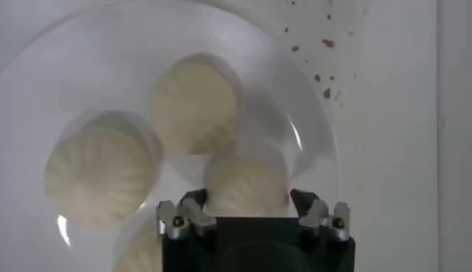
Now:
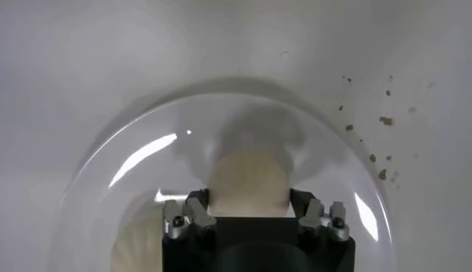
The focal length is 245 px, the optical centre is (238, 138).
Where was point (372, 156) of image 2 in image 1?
[317, 76]
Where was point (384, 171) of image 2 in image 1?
[328, 90]
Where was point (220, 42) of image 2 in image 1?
out of view
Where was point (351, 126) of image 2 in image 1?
[296, 47]
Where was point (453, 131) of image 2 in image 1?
[385, 54]
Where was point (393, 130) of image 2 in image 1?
[334, 52]
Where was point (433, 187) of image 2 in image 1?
[370, 104]
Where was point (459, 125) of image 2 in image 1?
[389, 48]
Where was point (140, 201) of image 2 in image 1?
[80, 123]
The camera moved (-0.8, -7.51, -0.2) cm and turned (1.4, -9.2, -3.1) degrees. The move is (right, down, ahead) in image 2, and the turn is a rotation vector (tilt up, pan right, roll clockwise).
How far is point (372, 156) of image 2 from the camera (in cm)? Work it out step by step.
Same point in image 1: (317, 76)
Lens distortion: small
Corrected for the turn = (317, 76) rotated by (-1.4, 9.2, 3.1) degrees = (366, 84)
Disparity in y = 84 - 156 = -72 px
Pixels from centre = 84 - 138 = -54 px
Depth = (focal length * move down - pixels from centre * move ahead) / disparity = (245 * (-7.51) - (-54) * (-0.2)) / (-72) = (-1839.95 - 10.8) / (-72) = -1850.75 / (-72) = 25.7 cm
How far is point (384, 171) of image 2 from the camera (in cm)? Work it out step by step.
Same point in image 1: (328, 90)
Lens distortion: small
Corrected for the turn = (328, 90) rotated by (-1.4, 9.2, 3.1) degrees = (378, 99)
Disparity in y = 99 - 171 = -72 px
Pixels from centre = 99 - 138 = -39 px
Depth = (focal length * move down - pixels from centre * move ahead) / disparity = (245 * (-7.51) - (-39) * (-0.2)) / (-72) = (-1839.95 - 7.8) / (-72) = -1847.75 / (-72) = 25.7 cm
